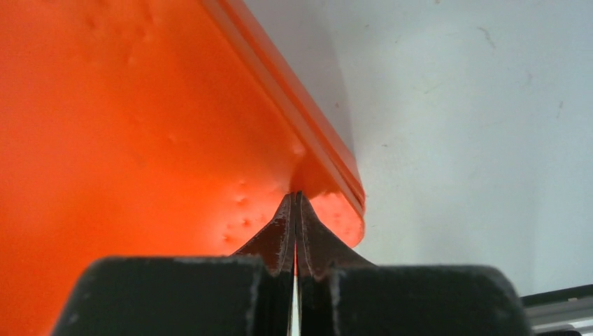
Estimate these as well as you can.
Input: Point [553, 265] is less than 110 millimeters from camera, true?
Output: no
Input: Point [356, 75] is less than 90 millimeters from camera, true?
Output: no
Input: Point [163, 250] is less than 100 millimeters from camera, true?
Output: no
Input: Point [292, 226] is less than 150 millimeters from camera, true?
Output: yes
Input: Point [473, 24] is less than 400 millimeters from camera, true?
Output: yes
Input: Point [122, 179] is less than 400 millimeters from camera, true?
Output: yes
